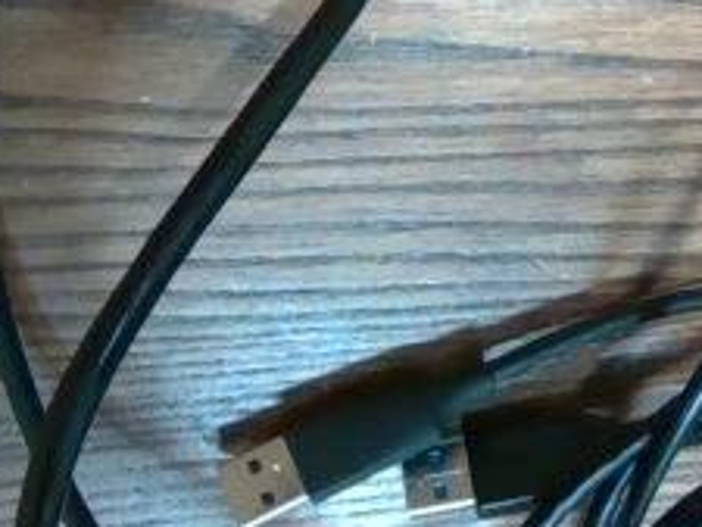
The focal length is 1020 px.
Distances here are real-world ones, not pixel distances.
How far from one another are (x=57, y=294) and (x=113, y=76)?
0.037m

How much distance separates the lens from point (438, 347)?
18.2cm

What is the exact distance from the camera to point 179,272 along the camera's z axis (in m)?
0.173

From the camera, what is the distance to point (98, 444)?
0.185 metres

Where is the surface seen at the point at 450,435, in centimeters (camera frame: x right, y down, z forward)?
(1.8, 3.1, 18.5)

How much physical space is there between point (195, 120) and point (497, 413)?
2.98 inches

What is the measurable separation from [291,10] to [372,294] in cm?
4.9

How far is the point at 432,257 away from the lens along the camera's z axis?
17.5cm

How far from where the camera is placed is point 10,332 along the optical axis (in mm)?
171

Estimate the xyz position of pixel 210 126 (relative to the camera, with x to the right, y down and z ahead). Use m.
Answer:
(-0.020, -0.021, 0.163)

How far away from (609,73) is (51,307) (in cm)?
9.7

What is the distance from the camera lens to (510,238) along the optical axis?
0.174 m

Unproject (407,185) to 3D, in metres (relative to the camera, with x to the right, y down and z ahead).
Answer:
(0.010, -0.013, 0.169)

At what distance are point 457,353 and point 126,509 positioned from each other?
0.064 metres

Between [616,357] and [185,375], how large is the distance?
0.076m

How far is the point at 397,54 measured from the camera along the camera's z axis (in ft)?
0.525

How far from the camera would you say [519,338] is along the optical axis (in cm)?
18.3

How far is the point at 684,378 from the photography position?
0.189m

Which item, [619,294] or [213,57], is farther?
[619,294]
